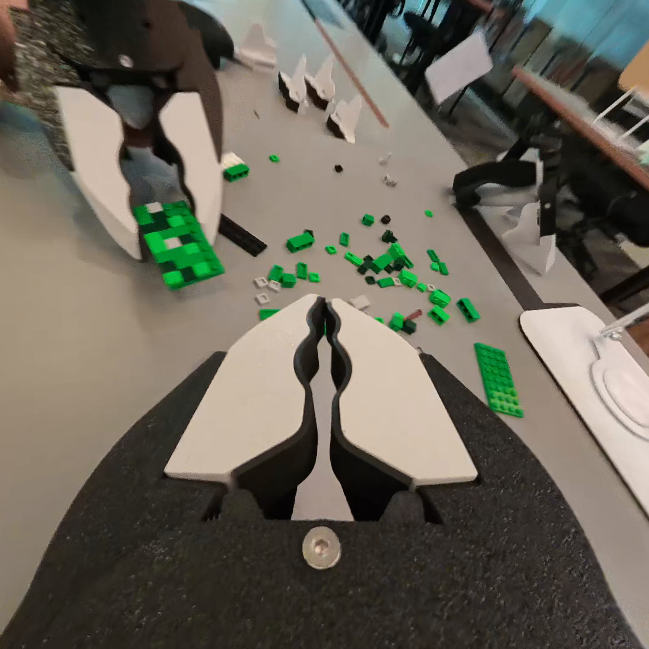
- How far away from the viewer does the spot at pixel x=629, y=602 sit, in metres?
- 0.211m from the camera.
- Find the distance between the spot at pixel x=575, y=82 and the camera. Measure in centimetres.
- 349.0cm from the camera.
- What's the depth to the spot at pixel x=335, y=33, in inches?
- Close to 33.2in.
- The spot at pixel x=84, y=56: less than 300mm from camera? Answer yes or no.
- yes
